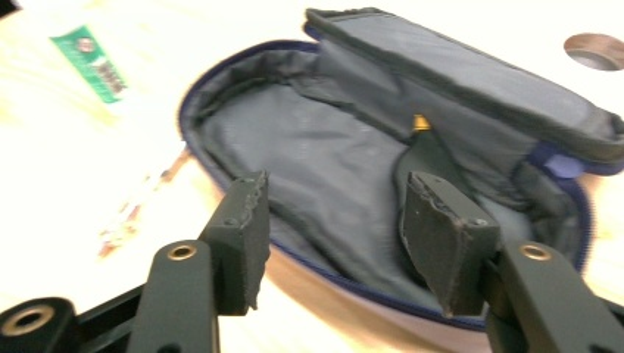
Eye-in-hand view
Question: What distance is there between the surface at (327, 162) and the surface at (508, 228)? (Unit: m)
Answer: Close to 0.107 m.

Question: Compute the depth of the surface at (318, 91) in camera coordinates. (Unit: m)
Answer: I'd estimate 0.236 m.

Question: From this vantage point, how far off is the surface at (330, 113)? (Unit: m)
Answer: I'd say 0.225 m.

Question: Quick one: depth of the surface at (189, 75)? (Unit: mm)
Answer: Approximately 278 mm.

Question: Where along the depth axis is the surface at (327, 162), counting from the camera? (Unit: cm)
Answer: Depth: 20.2 cm.

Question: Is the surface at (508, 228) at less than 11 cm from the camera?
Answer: no

